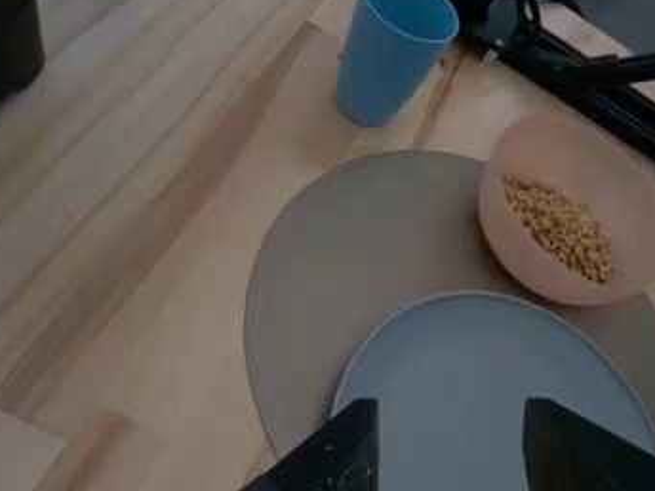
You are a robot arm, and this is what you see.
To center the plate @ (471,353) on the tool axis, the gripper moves 40mm to the right and 122mm down.
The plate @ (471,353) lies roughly 354mm from the fingertips.
